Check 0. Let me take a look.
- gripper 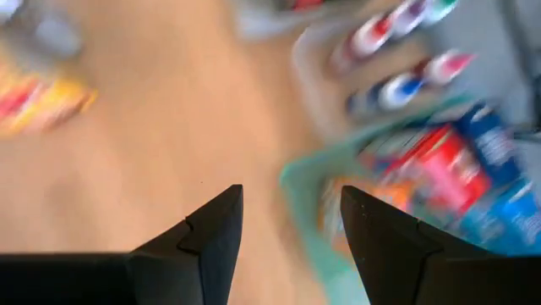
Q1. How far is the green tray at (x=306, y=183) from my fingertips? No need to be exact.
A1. 25 centimeters.

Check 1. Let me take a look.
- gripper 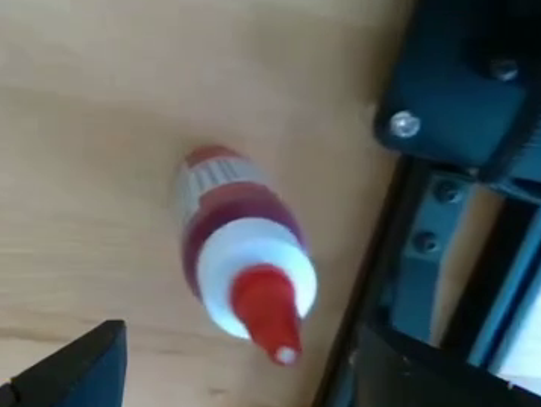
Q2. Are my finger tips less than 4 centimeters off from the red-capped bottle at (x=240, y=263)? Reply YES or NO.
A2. YES.

